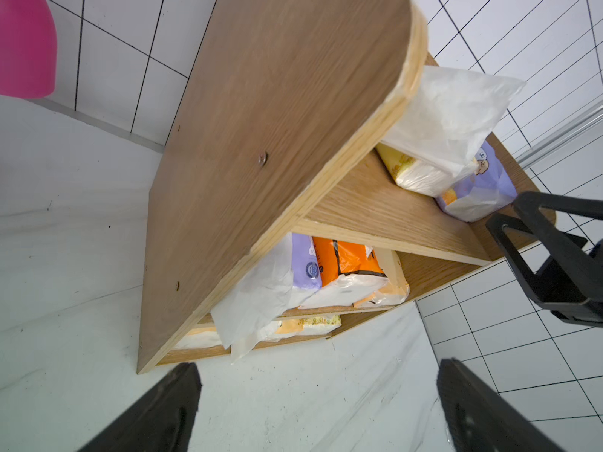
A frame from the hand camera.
> Estimate how far point column 473, row 190 lies from point column 302, row 159 in the physical scene. Tell me briefly.
Looks like 21.3 cm.
> distance camera point column 19, row 417
Tell me briefly.
Estimated at 24.2 cm.
> which one closer to camera, point column 302, row 159 or point column 130, row 40? Tell me briefly.
Point column 302, row 159, it seems.
> Depth estimate for point column 137, row 34, please. Tell me briefly.
37.4 cm, roughly.
> From where this photo was taken, how far away is point column 504, row 311? Tell me briefly.
Looks like 67.3 cm.
> In three-dimensional space, how far apart are point column 504, row 311 and point column 130, row 40? Tell me briefly.
I'd say 97.4 cm.
